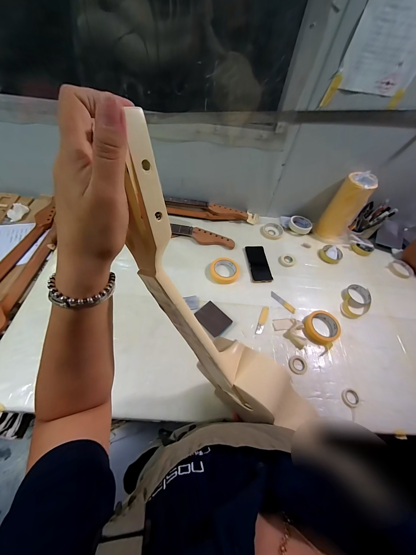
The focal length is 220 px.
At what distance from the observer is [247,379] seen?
1.049ft

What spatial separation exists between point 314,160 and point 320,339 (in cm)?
68.0

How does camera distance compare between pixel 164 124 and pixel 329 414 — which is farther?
pixel 164 124

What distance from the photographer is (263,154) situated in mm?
797

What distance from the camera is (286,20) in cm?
73.5

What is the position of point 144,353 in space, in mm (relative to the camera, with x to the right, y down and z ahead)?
(-171, 204, 582)

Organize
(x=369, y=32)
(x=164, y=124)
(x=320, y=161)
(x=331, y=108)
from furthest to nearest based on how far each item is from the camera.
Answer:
(x=320, y=161)
(x=164, y=124)
(x=331, y=108)
(x=369, y=32)

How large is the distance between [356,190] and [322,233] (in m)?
0.204

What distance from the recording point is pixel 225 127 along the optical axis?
2.446 feet

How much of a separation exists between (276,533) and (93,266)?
0.238m

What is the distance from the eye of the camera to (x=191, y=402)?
54.8 centimetres

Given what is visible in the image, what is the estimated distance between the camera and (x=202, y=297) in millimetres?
708

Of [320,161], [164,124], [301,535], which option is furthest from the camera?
[320,161]

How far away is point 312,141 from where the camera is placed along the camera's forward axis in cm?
80.8

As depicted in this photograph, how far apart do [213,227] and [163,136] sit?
0.368m

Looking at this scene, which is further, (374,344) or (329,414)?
(374,344)

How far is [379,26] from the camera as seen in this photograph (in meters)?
0.522

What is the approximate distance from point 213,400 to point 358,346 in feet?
1.528

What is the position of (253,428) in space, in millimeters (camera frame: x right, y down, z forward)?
(56, 185, 264)

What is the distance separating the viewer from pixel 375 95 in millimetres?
630

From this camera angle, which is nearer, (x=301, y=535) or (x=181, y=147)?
(x=301, y=535)

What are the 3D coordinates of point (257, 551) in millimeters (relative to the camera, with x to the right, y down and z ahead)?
(33, 184, 145)

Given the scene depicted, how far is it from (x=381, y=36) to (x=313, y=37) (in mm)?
163
